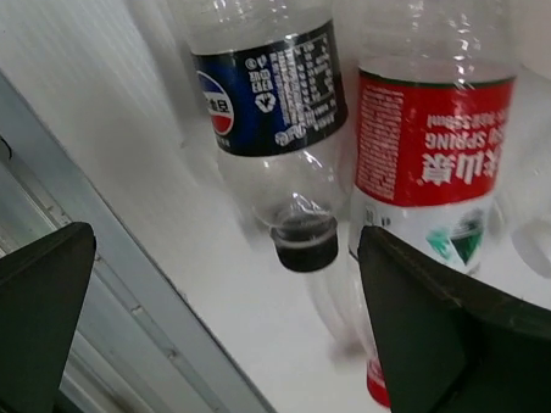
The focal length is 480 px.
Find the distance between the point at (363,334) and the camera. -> 30.2 cm
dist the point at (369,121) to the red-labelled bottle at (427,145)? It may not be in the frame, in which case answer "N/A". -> 2.5 cm
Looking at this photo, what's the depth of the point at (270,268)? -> 26.7 cm
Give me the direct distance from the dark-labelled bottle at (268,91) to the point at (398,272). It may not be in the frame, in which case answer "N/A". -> 8.3 cm
